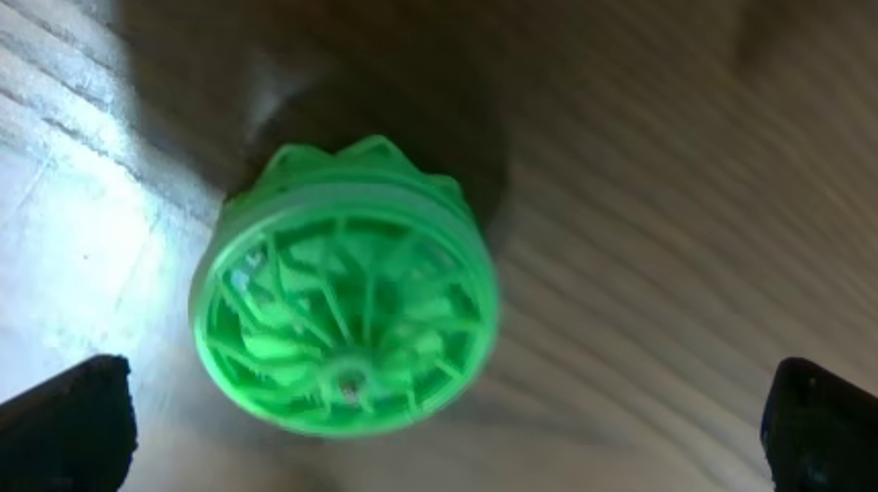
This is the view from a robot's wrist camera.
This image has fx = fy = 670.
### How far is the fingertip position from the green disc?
Approximately 2.2 centimeters.

